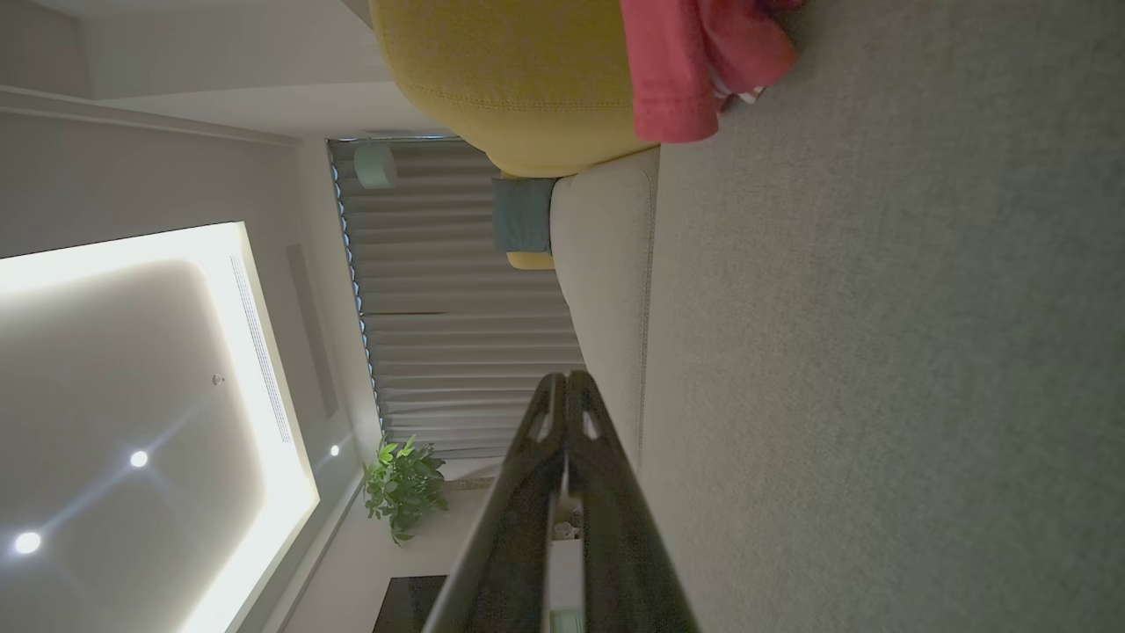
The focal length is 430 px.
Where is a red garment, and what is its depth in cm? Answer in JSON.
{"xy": [689, 36], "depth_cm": 16.2}
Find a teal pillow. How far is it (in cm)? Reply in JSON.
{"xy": [517, 229], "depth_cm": 279.5}
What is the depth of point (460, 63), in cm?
46.4
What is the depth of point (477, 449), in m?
4.431
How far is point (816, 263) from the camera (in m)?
0.168
